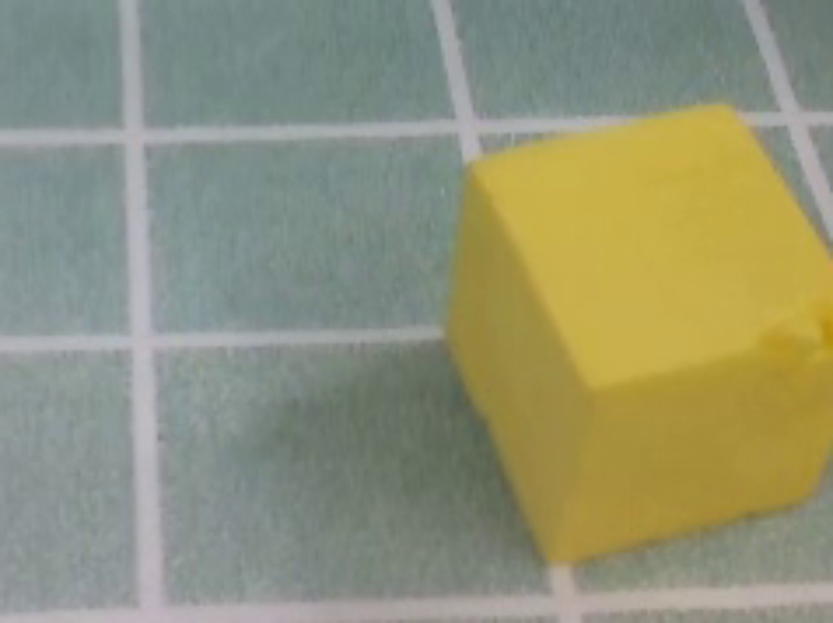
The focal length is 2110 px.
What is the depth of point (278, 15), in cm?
31.8
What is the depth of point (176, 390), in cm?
26.4
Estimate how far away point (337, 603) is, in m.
0.24
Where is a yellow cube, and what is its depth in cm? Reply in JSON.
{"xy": [649, 327], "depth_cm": 22.7}
